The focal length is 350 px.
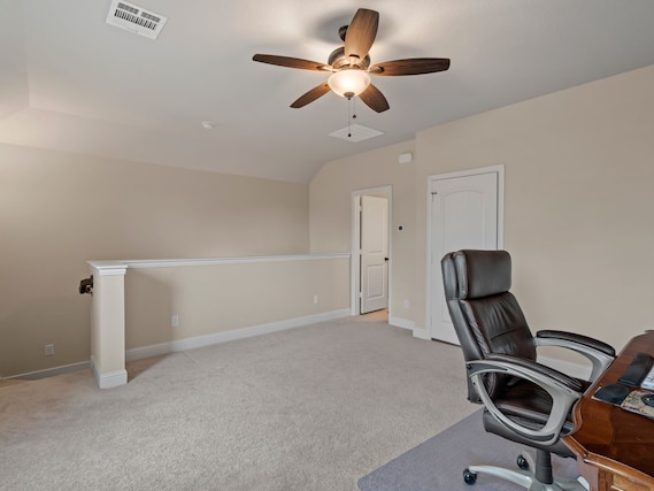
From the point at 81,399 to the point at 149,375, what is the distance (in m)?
0.58

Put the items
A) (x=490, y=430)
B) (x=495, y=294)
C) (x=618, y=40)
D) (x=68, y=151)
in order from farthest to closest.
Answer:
1. (x=68, y=151)
2. (x=618, y=40)
3. (x=495, y=294)
4. (x=490, y=430)

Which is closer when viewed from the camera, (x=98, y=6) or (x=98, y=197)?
(x=98, y=6)

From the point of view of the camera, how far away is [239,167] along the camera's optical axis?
5569mm

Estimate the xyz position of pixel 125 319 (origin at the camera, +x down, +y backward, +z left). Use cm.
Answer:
(76, -355, 207)

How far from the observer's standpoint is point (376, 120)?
4013mm

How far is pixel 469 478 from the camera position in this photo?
5.88ft

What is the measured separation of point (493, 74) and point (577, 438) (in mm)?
2883

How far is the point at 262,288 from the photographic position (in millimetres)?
4581

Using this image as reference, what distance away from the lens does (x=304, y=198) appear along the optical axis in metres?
6.57

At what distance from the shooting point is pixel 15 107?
3338 millimetres

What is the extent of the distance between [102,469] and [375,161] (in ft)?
15.3

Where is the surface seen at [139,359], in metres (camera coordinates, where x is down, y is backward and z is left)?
(1.19, -3.61, 1.96)

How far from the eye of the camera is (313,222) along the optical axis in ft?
21.5

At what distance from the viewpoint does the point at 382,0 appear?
2007 millimetres

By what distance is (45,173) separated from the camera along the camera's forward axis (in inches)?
160

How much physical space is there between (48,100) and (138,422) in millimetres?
3111

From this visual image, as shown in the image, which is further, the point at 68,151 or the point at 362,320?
the point at 362,320

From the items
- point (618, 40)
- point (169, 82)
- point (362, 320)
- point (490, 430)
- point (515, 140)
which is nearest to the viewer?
point (490, 430)

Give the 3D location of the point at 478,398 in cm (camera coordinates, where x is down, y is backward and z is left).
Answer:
(74, -169, -73)

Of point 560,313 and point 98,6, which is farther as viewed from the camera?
point 560,313

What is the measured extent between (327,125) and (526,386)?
3419mm

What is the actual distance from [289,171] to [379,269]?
2327 mm
